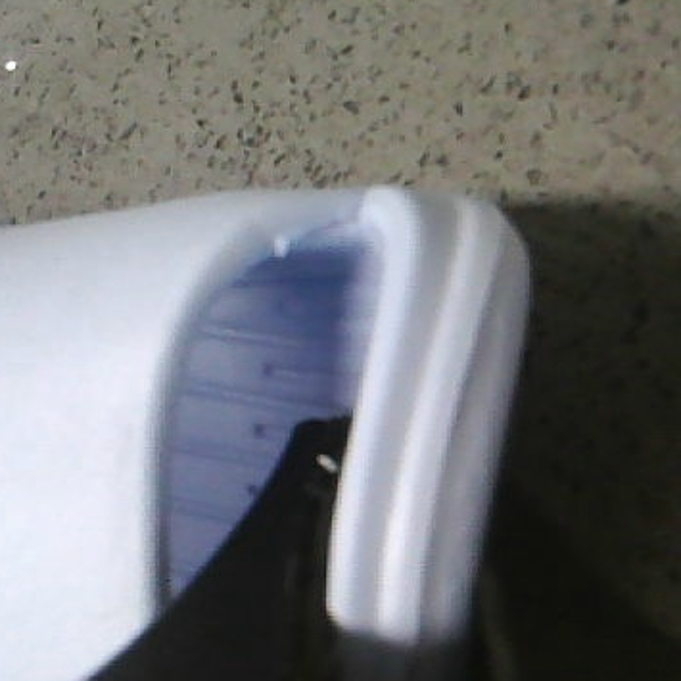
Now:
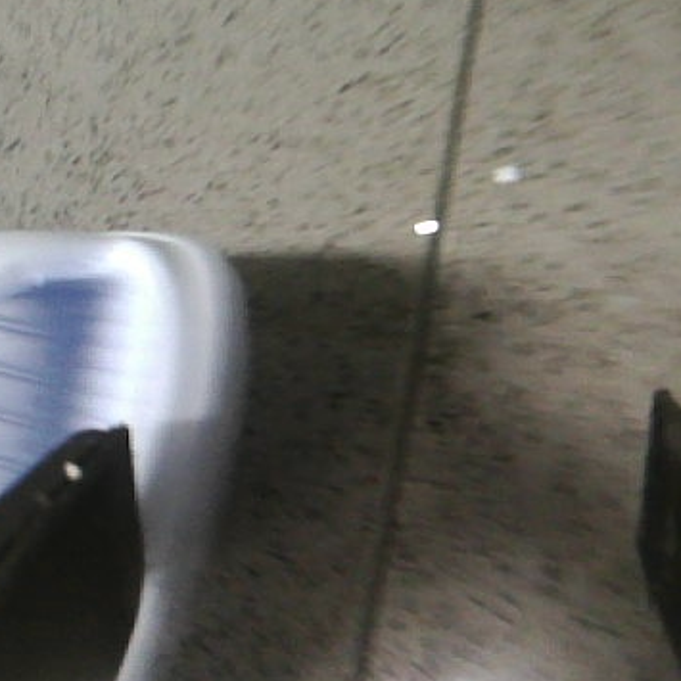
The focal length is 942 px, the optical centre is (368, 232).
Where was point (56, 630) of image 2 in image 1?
on the gripper
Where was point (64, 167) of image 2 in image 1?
[203, 153]
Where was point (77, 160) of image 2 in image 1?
[221, 141]
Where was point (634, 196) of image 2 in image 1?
out of view
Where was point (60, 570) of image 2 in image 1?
on the gripper
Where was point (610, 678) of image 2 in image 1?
out of view
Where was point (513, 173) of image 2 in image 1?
out of view
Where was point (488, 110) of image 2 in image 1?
out of view
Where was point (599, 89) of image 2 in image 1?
out of view
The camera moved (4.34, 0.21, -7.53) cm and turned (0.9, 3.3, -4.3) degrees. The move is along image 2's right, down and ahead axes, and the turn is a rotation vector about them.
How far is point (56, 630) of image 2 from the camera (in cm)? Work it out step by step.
Match in image 1: it moves with the camera, so can't triangulate
Depth ≈ 9.1 cm
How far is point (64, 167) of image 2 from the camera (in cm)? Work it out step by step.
Match in image 1: (203, 153)
Lens distortion: small
Without the rotation = (203, 153) rotated by (-0.9, -3.3, 4.3) degrees = (153, 153)
Parallax in x = 153 - 64 = 89 px
Pixels from centre = 153 - 368 = -215 px
Depth = (focal length * move right - pixels from centre * move ahead) / parallax = (942 * 4.34 - (-215) * (-7.53)) / 89 = (4088.28 - 1618.95) / 89 = 2469.33 / 89 = 27.7 cm
